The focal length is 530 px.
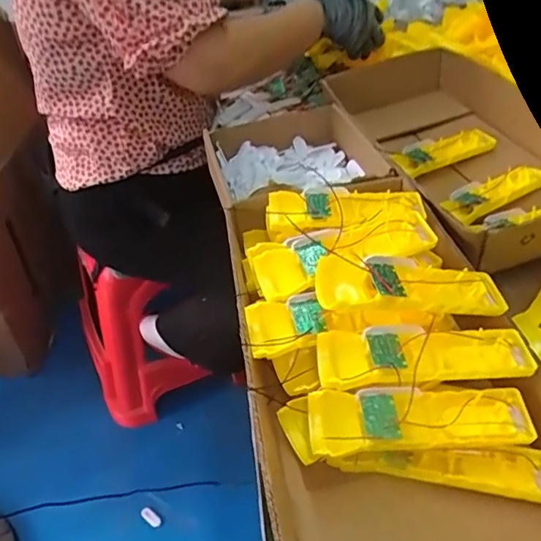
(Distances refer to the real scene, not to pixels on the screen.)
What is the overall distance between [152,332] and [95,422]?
13.86 inches

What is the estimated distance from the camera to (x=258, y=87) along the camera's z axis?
91.0cm

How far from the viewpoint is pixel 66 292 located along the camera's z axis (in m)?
1.42

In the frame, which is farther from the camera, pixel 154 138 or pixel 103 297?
pixel 103 297

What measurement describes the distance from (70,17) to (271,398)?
591mm

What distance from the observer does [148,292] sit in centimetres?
110.4

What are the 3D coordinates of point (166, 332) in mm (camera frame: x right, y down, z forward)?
(-227, 135, 1148)

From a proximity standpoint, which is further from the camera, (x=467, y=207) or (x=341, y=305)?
(x=467, y=207)

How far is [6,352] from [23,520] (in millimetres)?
467

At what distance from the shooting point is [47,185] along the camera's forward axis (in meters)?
1.02

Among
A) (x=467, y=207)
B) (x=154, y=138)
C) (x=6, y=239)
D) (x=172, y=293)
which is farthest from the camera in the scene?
(x=6, y=239)

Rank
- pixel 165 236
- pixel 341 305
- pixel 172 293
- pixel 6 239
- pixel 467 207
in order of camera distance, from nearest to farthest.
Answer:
pixel 341 305 < pixel 467 207 < pixel 165 236 < pixel 172 293 < pixel 6 239

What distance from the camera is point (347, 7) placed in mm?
804

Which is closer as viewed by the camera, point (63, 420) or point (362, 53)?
point (362, 53)

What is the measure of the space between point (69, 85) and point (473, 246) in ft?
2.05

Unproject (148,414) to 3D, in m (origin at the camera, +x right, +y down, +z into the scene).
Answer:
(-0.298, 0.353, 1.287)

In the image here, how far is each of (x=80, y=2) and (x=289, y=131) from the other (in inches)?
12.72

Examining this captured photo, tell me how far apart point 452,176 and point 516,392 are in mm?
359

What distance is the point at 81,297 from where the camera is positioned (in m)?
1.44

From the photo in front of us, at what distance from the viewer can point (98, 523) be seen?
3.540 feet

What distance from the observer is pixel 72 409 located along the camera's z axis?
1.34 metres

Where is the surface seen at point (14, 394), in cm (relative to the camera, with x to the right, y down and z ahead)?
(-66.4, 32.2, 136.8)

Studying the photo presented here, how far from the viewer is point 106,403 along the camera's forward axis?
50.93 inches
